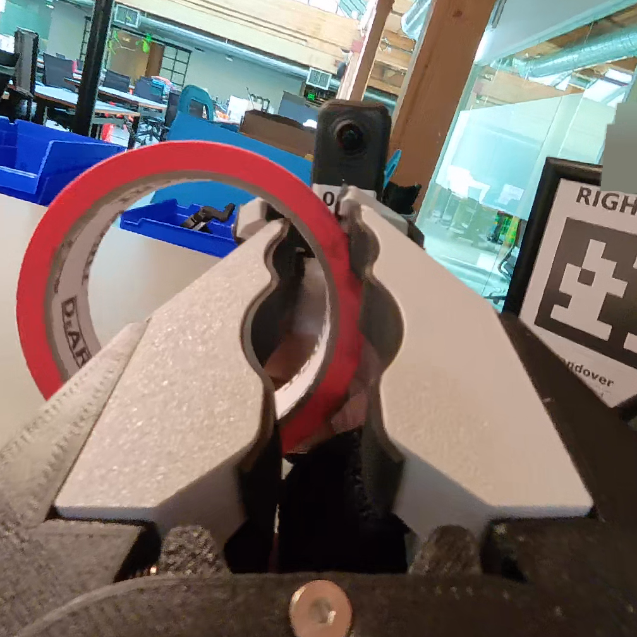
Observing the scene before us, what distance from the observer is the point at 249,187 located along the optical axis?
13.1 cm

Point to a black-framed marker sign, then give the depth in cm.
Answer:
[625, 294], 60.4 cm

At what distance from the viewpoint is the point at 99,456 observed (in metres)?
0.073

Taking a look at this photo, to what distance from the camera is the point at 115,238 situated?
606mm

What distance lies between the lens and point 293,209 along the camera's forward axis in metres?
0.133

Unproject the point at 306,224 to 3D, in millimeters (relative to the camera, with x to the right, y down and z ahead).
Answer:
(-4, -26, 135)

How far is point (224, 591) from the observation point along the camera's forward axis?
2.17 inches

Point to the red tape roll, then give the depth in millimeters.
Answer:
[172, 163], 129 millimeters

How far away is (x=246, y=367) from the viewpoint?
0.085 m

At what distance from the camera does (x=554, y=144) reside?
3.849 meters

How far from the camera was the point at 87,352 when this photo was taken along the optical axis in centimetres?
15.6
